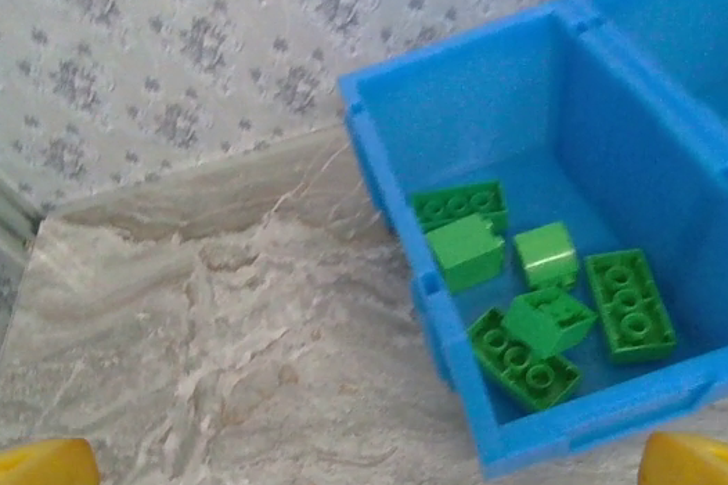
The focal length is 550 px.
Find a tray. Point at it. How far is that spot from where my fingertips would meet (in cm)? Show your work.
Where the fingertips would meet: at (364, 467), depth: about 9.3 cm
Tray: at (461, 101), depth: about 36.9 cm
Ahead = object depth - fingertip depth = 36.9 - 9.3 = 27.6 cm
Right of the fingertips: about 7.0 cm
Down from the fingertips: about -14.4 cm
Straight-line distance = sqrt(ahead^2 + right^2 + down^2) = sqrt(27.6^2 + 7.0^2 + (-14.4)^2) = 31.9 cm
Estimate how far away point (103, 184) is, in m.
0.538
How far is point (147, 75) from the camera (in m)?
0.456
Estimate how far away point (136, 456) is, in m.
0.352
